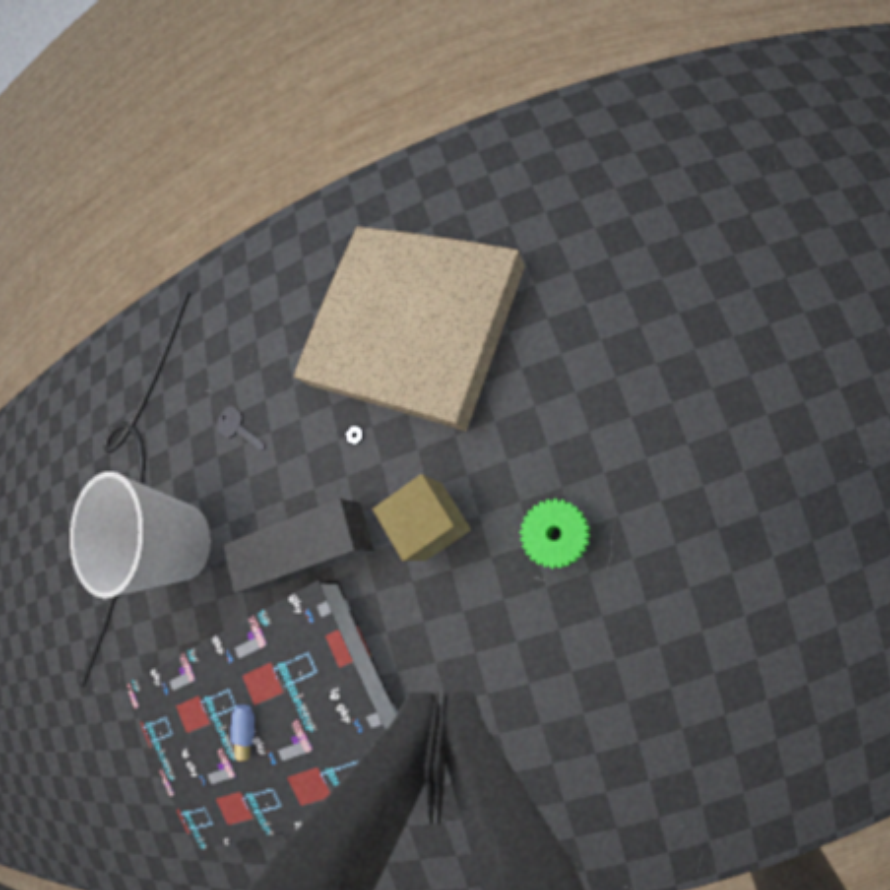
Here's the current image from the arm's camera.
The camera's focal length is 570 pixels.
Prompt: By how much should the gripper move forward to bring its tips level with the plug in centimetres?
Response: 19.4

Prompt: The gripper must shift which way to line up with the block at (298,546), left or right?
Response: left

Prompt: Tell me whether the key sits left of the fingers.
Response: yes

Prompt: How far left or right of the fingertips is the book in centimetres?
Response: 11.2 left

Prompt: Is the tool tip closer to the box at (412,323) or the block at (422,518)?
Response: block

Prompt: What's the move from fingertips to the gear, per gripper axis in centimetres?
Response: 5.1 right / 3.2 up / 18.7 forward

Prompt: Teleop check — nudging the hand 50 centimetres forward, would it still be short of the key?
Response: no

